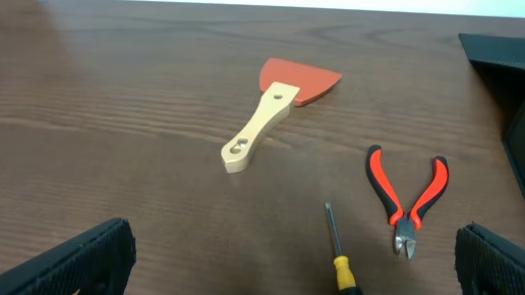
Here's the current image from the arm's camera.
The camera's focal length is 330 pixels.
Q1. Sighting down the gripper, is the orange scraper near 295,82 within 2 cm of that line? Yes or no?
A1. no

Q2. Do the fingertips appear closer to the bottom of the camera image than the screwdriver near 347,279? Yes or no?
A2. no

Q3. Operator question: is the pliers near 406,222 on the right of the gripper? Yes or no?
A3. yes

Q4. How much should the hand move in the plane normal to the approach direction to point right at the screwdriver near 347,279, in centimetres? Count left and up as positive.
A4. -3.5, -11.8

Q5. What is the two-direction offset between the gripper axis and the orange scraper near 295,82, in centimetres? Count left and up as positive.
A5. 0.1, -5.6

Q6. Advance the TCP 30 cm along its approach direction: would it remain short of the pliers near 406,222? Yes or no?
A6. no

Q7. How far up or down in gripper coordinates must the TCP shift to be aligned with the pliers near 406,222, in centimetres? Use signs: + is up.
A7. -10.8

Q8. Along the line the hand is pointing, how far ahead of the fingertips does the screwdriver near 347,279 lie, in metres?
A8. 0.080

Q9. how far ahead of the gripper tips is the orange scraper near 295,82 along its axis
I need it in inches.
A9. 11.7

